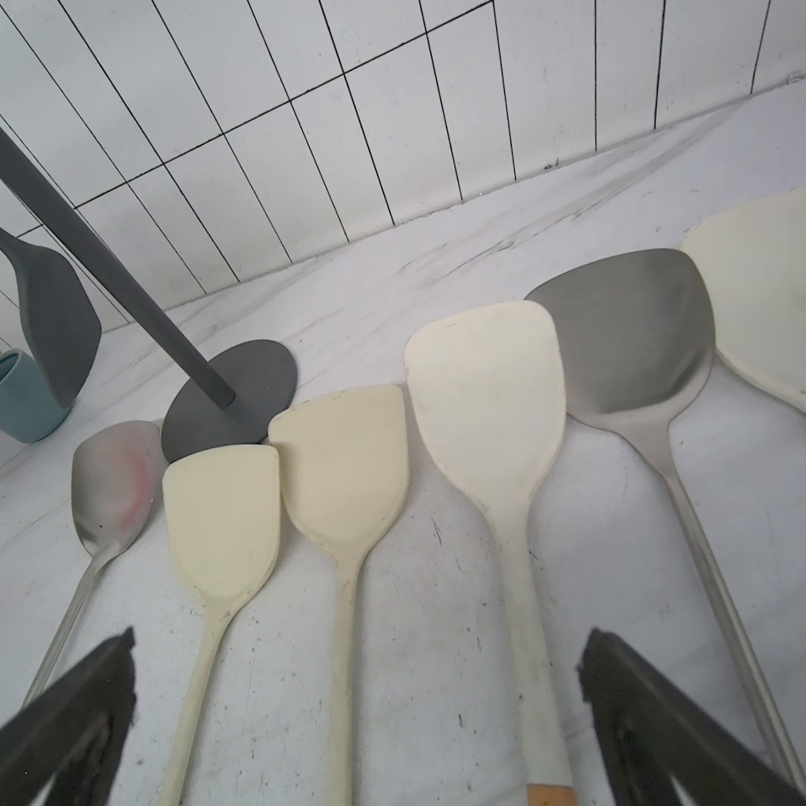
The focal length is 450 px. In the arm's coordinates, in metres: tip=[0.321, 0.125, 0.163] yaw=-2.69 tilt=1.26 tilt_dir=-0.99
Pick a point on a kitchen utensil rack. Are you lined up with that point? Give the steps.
Kitchen utensil rack: at (80, 230)
Going straight down, the gripper lands at: (491, 768)
Offset right in the image ≈ -0.176 m
Offset up in the image ≈ 0.241 m
Image right, in the arm's axes = (cos(yaw), sin(yaw)) = (cos(-2.69), sin(-2.69)) = (-0.900, -0.436)
Image up, in the arm's axes = (-sin(yaw), cos(yaw)) = (0.436, -0.900)
Move = offset right × image right + offset up × image up = -0.176 × (-0.900, -0.436) + 0.241 × (0.436, -0.900) = (0.263, -0.140) m
New position = tip + move = (0.321, 0.125) + (0.263, -0.140) = (0.584, -0.015) m
Distance to move = √(0.263² + (-0.140)²) = 0.298 m
Lined up (within 0.02 m)? 0.298 ≥ 0.02, so no
